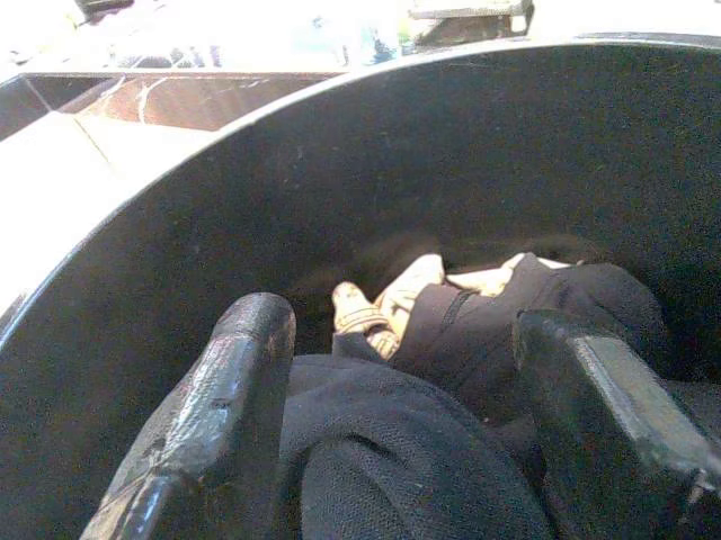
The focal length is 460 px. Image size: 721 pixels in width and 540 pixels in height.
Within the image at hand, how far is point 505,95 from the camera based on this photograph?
23.0cm

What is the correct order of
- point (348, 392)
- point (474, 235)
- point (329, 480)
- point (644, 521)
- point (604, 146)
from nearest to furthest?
point (644, 521) < point (329, 480) < point (348, 392) < point (604, 146) < point (474, 235)

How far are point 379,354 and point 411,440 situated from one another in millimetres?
138

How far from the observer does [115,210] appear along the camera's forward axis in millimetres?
223

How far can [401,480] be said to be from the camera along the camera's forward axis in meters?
0.122

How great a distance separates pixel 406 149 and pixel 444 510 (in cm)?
20.0

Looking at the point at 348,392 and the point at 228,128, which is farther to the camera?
the point at 228,128

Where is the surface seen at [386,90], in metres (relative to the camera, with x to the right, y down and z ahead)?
(0.012, -0.097, 0.247)

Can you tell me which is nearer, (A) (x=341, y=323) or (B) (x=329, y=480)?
(B) (x=329, y=480)

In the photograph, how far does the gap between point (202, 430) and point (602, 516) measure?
0.198 ft

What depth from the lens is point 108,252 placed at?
222 mm

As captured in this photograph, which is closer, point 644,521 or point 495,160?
point 644,521

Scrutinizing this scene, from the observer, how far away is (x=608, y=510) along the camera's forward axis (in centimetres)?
6.7

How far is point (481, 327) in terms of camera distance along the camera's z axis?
0.239 meters

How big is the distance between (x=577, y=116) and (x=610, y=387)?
0.619ft

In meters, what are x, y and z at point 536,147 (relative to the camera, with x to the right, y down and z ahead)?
(0.091, -0.065, 0.242)

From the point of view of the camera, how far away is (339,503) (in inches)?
4.86

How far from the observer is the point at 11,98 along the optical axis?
828 mm

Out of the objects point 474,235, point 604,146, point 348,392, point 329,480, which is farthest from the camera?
point 474,235

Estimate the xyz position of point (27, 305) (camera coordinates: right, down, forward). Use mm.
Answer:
(-142, 15, 191)

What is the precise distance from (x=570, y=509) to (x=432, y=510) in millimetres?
47

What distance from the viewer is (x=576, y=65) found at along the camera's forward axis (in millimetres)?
204

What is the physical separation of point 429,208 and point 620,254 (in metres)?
0.113
